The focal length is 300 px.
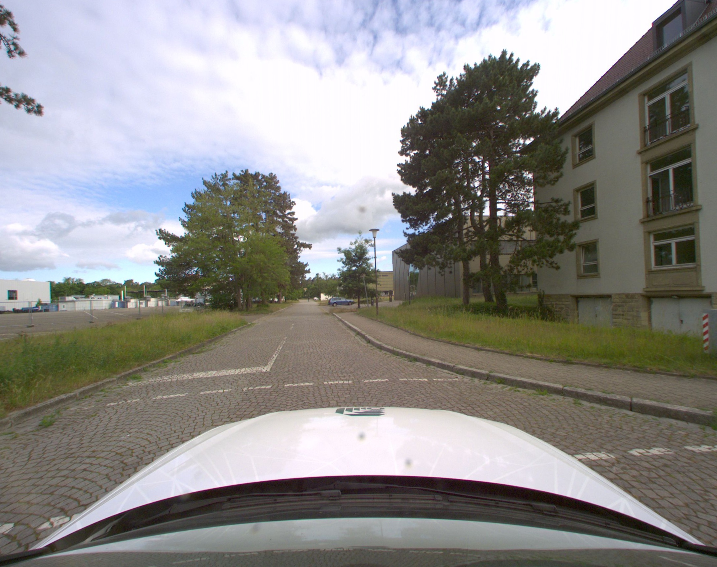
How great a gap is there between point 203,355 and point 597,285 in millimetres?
21126

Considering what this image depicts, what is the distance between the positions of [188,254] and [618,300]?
3602 cm

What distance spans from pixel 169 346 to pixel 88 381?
383 cm

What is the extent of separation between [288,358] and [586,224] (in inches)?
790

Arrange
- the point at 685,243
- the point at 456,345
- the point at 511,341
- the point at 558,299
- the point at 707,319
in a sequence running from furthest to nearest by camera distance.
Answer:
the point at 558,299
the point at 685,243
the point at 456,345
the point at 511,341
the point at 707,319

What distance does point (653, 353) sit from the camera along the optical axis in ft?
18.7

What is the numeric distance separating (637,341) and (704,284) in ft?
38.2

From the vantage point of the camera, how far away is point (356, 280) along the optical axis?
29405 millimetres

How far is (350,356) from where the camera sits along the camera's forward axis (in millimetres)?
7834

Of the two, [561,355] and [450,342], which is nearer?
[561,355]

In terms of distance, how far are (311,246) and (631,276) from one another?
1483 inches

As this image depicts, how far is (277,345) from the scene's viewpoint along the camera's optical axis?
32.6 feet

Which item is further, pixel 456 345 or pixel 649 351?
pixel 456 345

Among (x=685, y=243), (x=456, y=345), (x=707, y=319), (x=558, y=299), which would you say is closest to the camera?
(x=707, y=319)

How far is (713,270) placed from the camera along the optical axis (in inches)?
509

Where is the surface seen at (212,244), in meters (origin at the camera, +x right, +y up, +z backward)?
(-16.06, 4.15, -32.80)

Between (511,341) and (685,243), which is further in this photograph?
(685,243)

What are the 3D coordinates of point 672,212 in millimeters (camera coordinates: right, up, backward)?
(14636, 3270, -14220)

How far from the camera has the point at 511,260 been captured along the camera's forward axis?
634 inches

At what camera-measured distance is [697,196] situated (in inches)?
528

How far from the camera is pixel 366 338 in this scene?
437 inches

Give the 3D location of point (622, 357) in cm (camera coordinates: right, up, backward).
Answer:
(510, -142, -580)

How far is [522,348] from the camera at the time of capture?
7.19m
